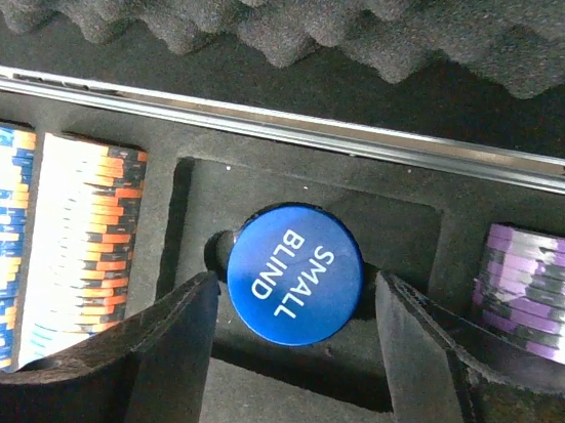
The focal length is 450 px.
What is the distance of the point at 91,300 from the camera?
0.157 m

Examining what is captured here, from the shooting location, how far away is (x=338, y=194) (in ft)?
0.490

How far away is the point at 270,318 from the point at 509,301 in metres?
0.077

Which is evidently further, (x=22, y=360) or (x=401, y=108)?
(x=22, y=360)

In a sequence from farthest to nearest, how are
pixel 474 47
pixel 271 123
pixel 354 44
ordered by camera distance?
pixel 271 123 > pixel 354 44 > pixel 474 47

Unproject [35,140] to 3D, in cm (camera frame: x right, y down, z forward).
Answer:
(-9.5, -2.7, 17.6)

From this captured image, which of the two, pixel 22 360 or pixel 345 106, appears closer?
pixel 345 106

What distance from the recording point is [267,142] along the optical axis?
145 mm

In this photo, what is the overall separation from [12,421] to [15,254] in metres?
0.151

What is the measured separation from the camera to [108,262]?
0.518ft

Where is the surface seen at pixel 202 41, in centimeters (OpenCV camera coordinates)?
(-2.4, -5.1, 13.7)

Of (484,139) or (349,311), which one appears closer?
(484,139)

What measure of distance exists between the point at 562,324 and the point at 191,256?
0.399 feet

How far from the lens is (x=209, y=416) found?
0.157 m

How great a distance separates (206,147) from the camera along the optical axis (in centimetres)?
15.2

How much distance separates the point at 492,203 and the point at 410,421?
64 mm

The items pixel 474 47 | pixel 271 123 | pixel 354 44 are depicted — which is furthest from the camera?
pixel 271 123

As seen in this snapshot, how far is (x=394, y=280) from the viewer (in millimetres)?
131

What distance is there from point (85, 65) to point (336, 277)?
11.2cm

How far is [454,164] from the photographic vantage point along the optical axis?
0.127m

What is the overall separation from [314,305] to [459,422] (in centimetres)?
8.0

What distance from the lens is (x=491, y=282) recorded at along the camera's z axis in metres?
0.118

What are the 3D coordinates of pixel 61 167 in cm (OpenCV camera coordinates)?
(-7.4, -1.5, 15.1)
